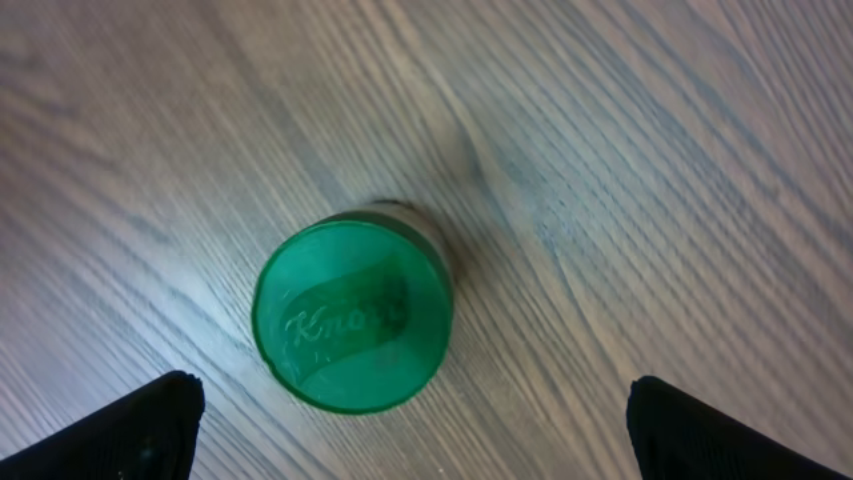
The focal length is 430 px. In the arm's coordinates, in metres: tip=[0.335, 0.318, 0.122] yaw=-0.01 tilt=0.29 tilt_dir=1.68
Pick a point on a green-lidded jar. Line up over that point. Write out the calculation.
Green-lidded jar: at (353, 291)
Where the gripper would land: (427, 330)
Gap right in the image ≈ -0.023 m
Gap up in the image ≈ 0.012 m
Image right, in the arm's axes = (cos(yaw), sin(yaw)) = (cos(-0.01), sin(-0.01)) = (1.000, -0.010)
Image up, in the arm's axes = (-sin(yaw), cos(yaw)) = (0.010, 1.000)
Move = gap right × image right + gap up × image up = -0.023 × (1.000, -0.010) + 0.012 × (0.010, 1.000) = (-0.023, 0.012) m
New position = tip + move = (0.335, 0.318) + (-0.023, 0.012) = (0.312, 0.330) m
Length of the move = √((-0.023)² + 0.012²) = 0.026 m
Lined up to begin with (within 0.02 m)? 0.026 ≥ 0.02, so no
